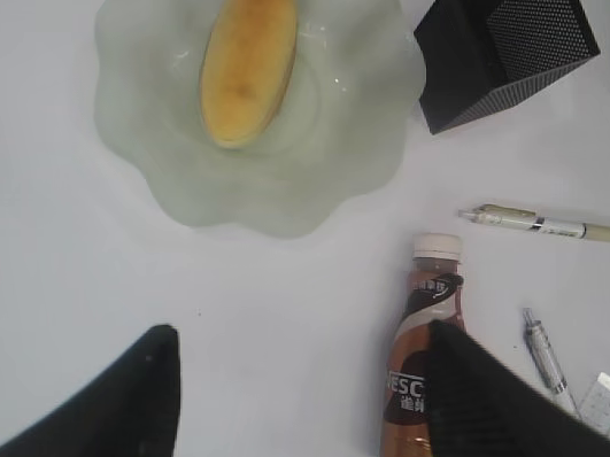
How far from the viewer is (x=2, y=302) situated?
391 mm

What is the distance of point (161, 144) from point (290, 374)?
186mm

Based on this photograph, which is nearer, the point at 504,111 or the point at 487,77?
the point at 487,77

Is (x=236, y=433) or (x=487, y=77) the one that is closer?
(x=487, y=77)

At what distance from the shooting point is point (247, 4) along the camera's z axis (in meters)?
0.361

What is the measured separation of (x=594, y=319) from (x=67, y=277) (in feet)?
1.273

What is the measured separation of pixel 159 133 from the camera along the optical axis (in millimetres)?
390

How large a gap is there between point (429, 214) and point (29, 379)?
0.307 metres

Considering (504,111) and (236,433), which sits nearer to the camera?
(236,433)

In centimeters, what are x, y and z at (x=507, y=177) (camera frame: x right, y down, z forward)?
(15.5, -3.9, 43.8)

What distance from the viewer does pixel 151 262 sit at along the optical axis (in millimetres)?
403

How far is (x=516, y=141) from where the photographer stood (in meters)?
0.441

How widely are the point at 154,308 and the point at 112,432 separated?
0.333 meters

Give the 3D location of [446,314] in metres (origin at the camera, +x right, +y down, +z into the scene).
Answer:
(0.093, 0.056, 0.377)

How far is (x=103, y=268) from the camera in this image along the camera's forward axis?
1.311 feet

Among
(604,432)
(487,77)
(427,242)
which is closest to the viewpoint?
(487,77)

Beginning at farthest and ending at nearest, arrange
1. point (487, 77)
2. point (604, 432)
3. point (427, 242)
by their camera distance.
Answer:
point (604, 432)
point (427, 242)
point (487, 77)

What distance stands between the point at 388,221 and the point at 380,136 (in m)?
0.070

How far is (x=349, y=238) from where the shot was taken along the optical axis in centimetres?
42.1

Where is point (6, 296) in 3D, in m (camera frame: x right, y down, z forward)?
(-0.207, 0.047, 0.392)

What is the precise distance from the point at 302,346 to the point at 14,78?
283 mm

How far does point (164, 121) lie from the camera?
1.313 feet

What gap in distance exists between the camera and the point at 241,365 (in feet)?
1.326
